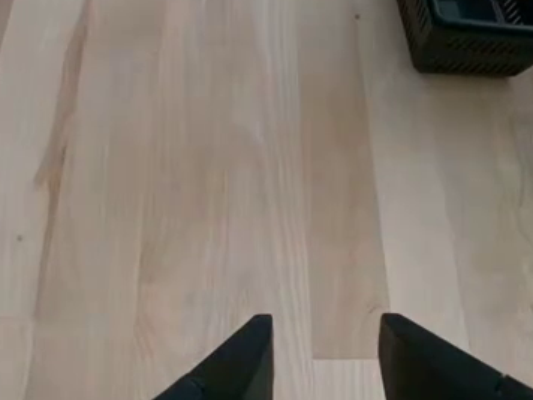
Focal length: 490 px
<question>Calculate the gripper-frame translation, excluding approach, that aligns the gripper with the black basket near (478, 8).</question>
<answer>right by 146 mm / up by 100 mm</answer>
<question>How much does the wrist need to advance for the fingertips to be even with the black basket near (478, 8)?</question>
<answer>approximately 328 mm</answer>
